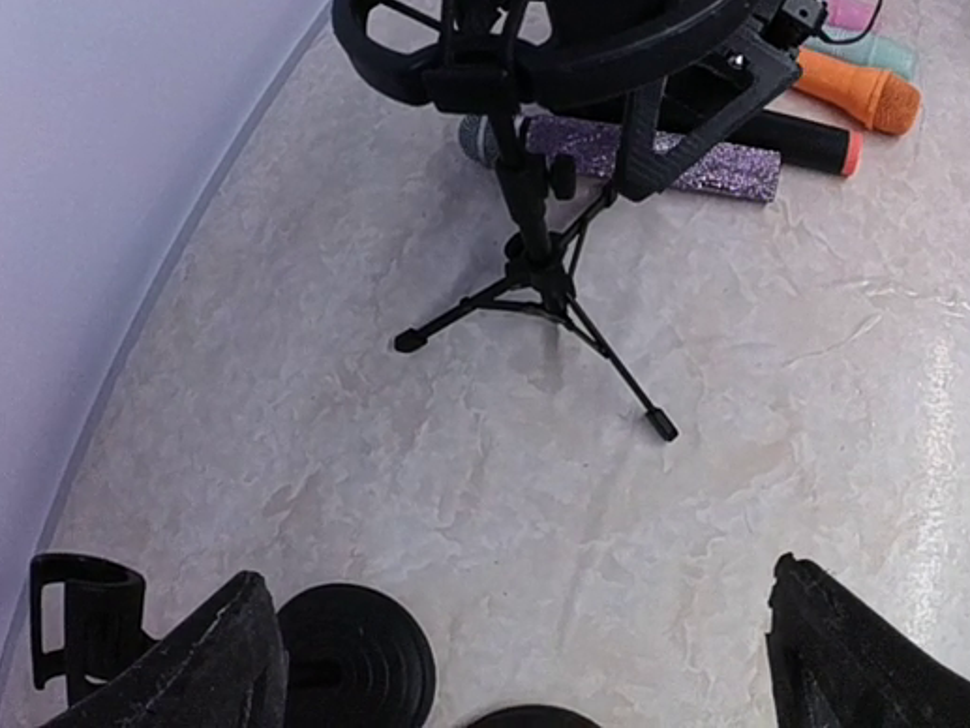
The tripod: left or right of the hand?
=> The tripod? right.
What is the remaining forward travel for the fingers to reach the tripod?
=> Estimated 26.9 cm.
